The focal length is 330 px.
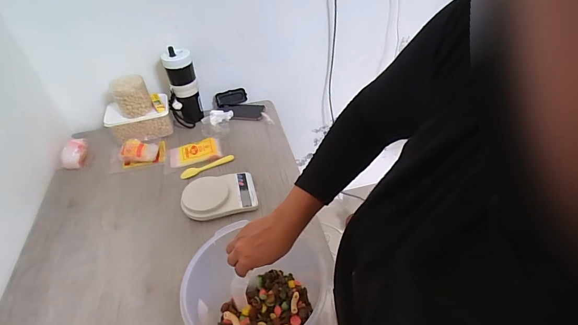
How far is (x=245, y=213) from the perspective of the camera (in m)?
0.812

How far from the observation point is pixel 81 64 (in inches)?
37.54

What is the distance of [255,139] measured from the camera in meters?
1.030

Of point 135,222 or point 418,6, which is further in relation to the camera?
point 418,6

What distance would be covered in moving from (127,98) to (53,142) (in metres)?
0.376

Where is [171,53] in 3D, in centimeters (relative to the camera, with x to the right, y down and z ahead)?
(-33.9, -31.5, 94.8)

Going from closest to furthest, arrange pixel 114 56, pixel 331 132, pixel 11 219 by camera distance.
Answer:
pixel 331 132 < pixel 114 56 < pixel 11 219

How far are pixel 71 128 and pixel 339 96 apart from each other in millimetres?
1006

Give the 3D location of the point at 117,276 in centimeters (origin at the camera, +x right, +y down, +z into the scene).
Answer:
(-35.8, 23.8, 68.4)

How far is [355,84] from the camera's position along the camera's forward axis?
54.73 inches

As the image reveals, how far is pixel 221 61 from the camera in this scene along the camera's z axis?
1.138 meters

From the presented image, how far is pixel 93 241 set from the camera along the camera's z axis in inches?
29.55

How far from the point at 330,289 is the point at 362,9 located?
1.005 m

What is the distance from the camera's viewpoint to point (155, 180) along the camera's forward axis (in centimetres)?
90.7

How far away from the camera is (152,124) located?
1001 mm

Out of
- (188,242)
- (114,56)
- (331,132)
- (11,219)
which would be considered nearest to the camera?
(331,132)

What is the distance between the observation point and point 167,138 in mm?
1045

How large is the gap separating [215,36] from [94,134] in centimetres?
50.9

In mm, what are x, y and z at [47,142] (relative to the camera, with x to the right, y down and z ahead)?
(-796, -66, 1080)

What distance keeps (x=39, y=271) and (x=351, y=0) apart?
120.5 cm

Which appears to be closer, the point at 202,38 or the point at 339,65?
the point at 202,38

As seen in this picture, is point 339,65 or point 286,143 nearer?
point 286,143

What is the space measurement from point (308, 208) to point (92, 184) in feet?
2.287
